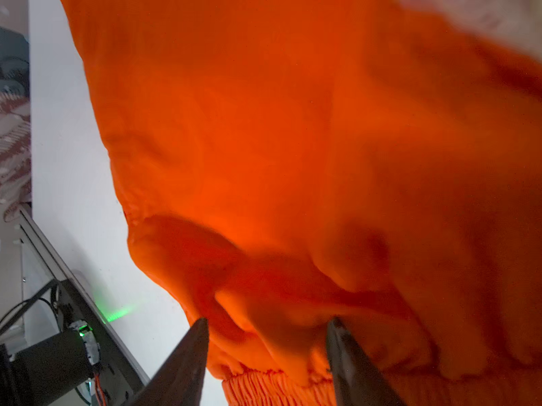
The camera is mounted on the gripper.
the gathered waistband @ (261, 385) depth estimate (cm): 11.9
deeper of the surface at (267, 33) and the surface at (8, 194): surface at (8, 194)
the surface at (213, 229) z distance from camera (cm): 14.5
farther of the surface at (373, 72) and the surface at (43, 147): surface at (43, 147)
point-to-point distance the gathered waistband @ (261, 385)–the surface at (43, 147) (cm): 42.7
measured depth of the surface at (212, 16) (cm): 12.7
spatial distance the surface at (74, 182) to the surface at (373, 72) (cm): 35.3
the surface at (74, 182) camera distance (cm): 28.6
